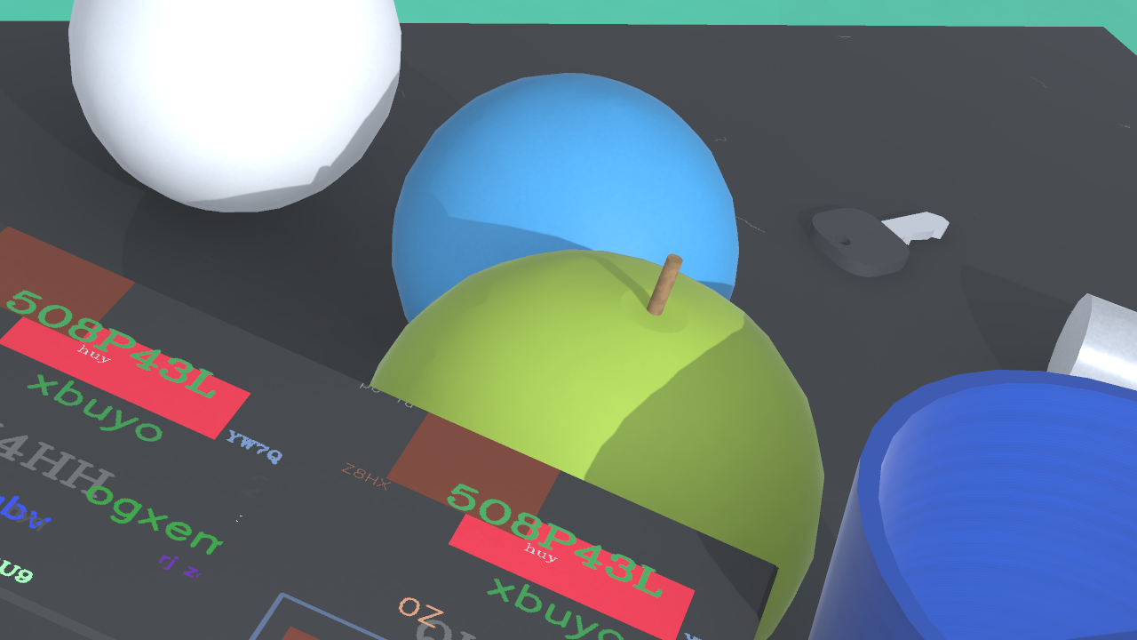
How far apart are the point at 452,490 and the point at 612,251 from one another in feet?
0.354

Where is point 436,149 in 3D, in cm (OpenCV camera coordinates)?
(-2.5, -3.2, 41.7)

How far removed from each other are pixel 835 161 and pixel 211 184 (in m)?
0.189

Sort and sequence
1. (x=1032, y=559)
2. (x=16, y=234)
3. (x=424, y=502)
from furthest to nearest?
1. (x=1032, y=559)
2. (x=16, y=234)
3. (x=424, y=502)

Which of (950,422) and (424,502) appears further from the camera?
(950,422)

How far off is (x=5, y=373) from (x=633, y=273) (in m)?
0.109

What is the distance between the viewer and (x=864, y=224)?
0.539 meters

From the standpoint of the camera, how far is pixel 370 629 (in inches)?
10.79

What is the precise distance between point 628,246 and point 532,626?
129 mm

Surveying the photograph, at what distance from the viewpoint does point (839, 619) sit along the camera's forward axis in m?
0.293

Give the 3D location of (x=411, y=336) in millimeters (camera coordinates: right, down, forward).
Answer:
(-25, 3, 359)

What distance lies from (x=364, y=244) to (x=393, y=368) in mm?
121

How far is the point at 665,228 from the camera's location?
15.92 inches

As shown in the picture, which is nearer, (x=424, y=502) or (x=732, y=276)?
(x=424, y=502)

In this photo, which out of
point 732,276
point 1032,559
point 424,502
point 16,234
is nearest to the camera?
point 424,502

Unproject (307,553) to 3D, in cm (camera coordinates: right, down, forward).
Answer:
(-3.3, 2.9, 28.2)

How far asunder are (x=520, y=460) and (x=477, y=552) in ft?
0.072

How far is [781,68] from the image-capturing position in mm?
601

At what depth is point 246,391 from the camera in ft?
0.997

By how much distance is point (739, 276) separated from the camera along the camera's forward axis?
20.02 inches

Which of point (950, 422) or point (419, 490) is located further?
point (950, 422)

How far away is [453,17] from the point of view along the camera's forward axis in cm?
257.4

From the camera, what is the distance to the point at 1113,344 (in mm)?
487
